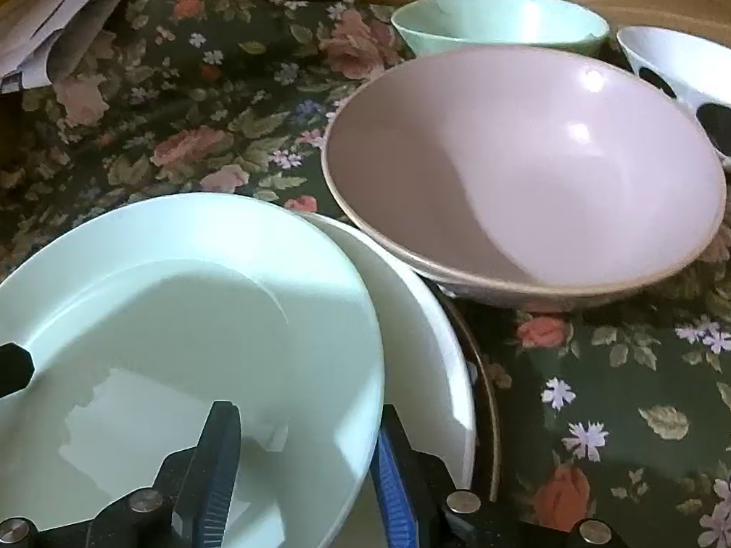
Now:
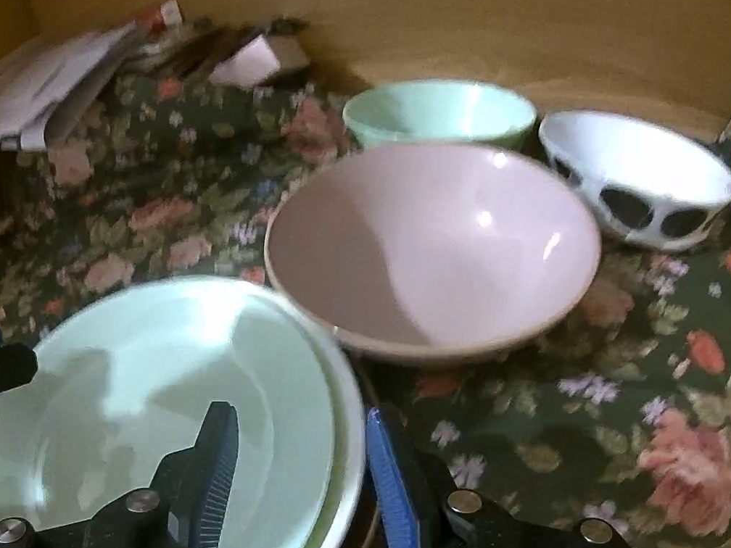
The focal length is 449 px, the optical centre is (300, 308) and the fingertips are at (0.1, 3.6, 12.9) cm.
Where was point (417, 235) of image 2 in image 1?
[500, 152]
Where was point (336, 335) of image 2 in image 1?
[420, 267]
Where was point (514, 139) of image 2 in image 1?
[591, 47]
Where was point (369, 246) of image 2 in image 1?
[442, 166]
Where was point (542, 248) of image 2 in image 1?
[655, 168]
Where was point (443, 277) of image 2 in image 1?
[539, 202]
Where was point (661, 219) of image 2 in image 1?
out of view
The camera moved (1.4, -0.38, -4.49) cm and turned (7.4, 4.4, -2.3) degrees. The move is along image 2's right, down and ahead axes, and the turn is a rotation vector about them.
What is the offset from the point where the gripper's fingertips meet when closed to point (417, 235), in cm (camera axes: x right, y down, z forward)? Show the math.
In image 1: (500, 152)
Lens distortion: too large to triangulate
Depth ≈ 25.3 cm
Right of the camera ≈ 6.8 cm
Down from the camera ≈ -4.3 cm
From the fingertips = (right, down, depth) - fingertips = (6.8, -4.3, 25.3) - (0.1, 3.6, 12.9) = (6.7, -7.9, 12.4) cm
Between the fingers? no
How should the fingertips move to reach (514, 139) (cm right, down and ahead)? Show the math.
In image 1: (591, 47)
Lens distortion: too large to triangulate
Depth ≈ 24.8 cm
Right of the camera ≈ 13.7 cm
Down from the camera ≈ -10.8 cm
From the fingertips = (right, down, depth) - fingertips = (13.7, -10.8, 24.8) - (0.1, 3.6, 12.9) = (13.6, -14.4, 11.9) cm
Between the fingers? no
